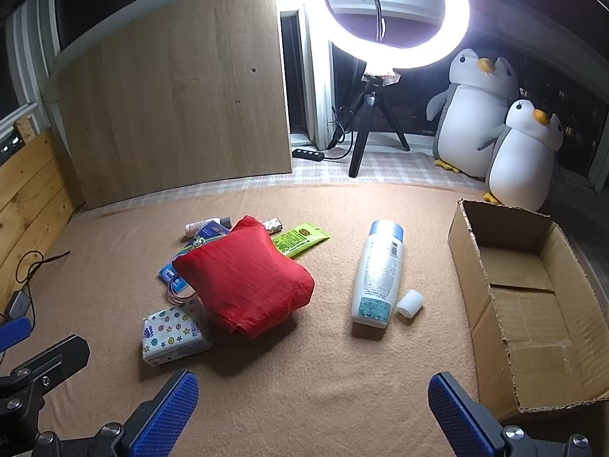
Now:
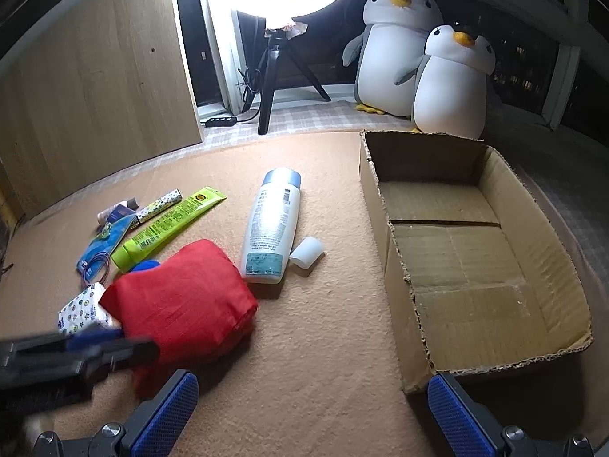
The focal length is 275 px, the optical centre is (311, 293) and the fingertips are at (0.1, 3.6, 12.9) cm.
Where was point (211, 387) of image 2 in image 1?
[325, 414]
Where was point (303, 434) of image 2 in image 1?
out of view
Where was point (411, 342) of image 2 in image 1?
[500, 387]
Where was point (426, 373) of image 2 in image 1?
[511, 410]
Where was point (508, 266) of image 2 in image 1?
[559, 330]
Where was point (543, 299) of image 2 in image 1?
[582, 358]
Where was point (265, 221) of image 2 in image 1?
[376, 270]
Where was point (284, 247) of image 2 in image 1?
[392, 297]
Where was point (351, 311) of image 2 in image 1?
[445, 358]
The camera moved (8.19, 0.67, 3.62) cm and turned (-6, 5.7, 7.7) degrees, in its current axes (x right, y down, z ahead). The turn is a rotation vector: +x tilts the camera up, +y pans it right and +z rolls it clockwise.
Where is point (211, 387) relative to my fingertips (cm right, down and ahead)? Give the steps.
Same point in image 1: (325, 414)
Lens distortion: too large to triangulate
Depth ≈ 20.0 cm
Right of the camera ≈ -8.0 cm
Down from the camera ≈ 7.5 cm
From the fingertips = (right, down, depth) − fingertips = (-8.0, 7.5, 20.0) − (0.1, 3.6, 12.9) = (-8.1, 3.9, 7.1) cm
Between the fingers? no
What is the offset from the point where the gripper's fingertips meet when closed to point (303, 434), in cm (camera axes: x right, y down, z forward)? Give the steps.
Same point in image 1: out of view, so can't triangulate
Depth ≈ 17.8 cm
Right of the camera ≈ -0.6 cm
Down from the camera ≈ 10.2 cm
From the fingertips = (right, down, depth) − fingertips = (-0.6, 10.2, 17.8) − (0.1, 3.6, 12.9) = (-0.7, 6.6, 4.9) cm
Between the fingers? no
